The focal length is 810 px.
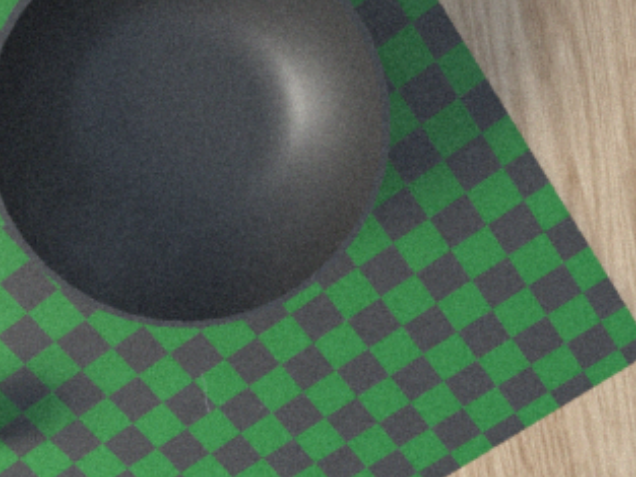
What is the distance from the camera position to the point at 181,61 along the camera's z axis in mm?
322

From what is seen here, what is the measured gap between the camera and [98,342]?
361 mm

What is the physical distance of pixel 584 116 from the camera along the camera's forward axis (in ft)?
1.191

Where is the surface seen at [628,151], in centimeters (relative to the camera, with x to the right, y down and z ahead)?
(13.1, -3.7, 37.2)

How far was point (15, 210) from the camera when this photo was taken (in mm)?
295

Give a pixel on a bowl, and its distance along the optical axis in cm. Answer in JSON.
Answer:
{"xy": [183, 122], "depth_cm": 33.0}

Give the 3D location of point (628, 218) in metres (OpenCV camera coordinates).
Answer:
(0.136, -0.008, 0.383)

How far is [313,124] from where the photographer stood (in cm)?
33.0

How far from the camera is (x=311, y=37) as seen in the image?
1.019 feet

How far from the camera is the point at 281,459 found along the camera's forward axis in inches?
15.65

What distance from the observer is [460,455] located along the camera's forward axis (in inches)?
16.24
